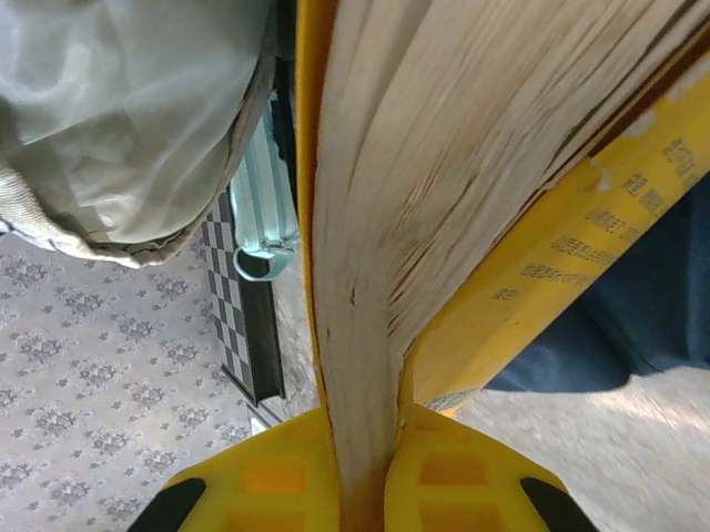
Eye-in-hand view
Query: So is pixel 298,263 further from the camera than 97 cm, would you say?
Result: No
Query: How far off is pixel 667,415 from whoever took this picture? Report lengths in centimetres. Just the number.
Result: 18.7
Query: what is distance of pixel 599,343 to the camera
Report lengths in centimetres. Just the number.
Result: 19.1
